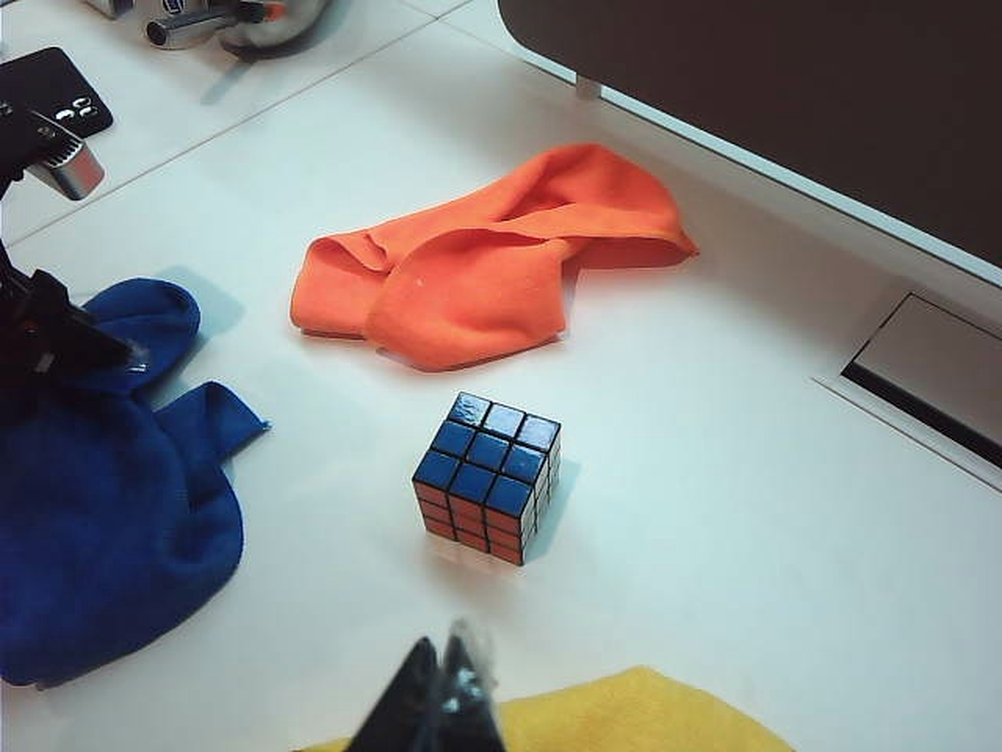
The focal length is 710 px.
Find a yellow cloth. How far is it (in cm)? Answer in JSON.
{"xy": [628, 715], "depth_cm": 29.6}
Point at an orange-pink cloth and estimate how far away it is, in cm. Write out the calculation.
Location: (486, 259)
Edge pixels: (316, 336), (672, 199)
Span in pixels = √((672 - 316)² + (336 - 199)²) = 381 px
Actual span ≈ 26.3 cm
Depth = focal length · actual span / span in pixels = 710 · 26.3 / 381 = 49.0 cm
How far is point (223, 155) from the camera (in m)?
0.60
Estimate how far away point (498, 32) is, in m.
0.71
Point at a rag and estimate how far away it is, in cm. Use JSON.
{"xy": [100, 503], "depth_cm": 38.5}
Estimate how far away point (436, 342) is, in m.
0.45
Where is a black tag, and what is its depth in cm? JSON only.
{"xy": [55, 88], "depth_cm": 65.3}
